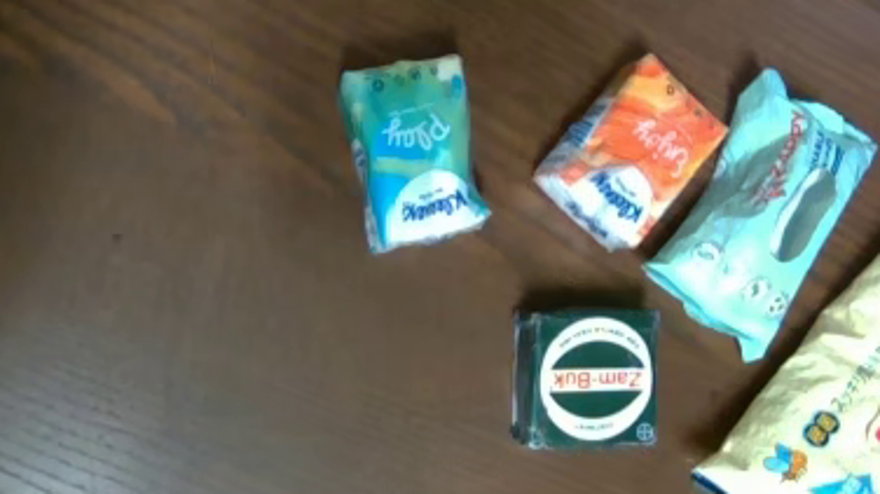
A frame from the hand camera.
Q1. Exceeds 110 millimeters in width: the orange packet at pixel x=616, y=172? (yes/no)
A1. No.

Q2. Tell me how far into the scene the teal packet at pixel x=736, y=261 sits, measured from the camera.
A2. Estimated at 34.0 centimeters.

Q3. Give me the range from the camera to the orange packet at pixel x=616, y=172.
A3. Looks like 33.0 centimeters.

